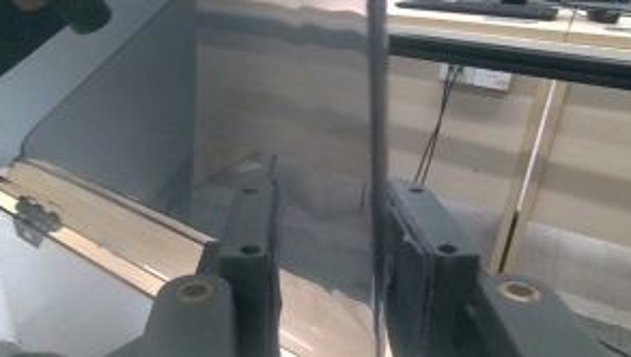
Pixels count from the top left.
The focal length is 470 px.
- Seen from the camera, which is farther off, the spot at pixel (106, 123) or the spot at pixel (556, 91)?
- The spot at pixel (556, 91), I'd say.
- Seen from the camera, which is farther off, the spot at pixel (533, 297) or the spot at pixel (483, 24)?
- The spot at pixel (483, 24), I'd say.
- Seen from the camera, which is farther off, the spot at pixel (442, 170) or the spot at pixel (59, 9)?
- The spot at pixel (442, 170), I'd say.
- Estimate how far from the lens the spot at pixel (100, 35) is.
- Depth: 13.1 centimetres.
